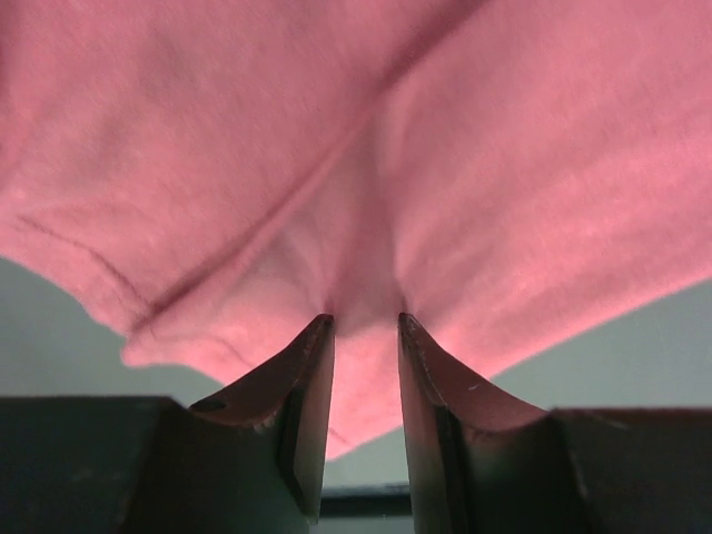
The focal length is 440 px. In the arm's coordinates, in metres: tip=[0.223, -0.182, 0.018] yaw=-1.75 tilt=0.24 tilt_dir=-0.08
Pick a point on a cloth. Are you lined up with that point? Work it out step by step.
Cloth: pixel (228, 171)
Where the gripper would land: (364, 321)
Gap right in the image ≈ -0.037 m
Gap up in the image ≈ 0.055 m
Image right, in the arm's axes = (cos(yaw), sin(yaw)) = (cos(-1.75), sin(-1.75)) = (-0.178, -0.984)
Image up, in the arm's axes = (-sin(yaw), cos(yaw)) = (0.984, -0.178)
Move = gap right × image right + gap up × image up = -0.037 × (-0.178, -0.984) + 0.055 × (0.984, -0.178) = (0.061, 0.027) m
Goal = tip + move = (0.223, -0.182) + (0.061, 0.027) = (0.284, -0.155) m
Length of the move = √(0.061² + 0.027²) = 0.067 m
Lined up (within 0.02 m)? 0.067 ≥ 0.02, so no
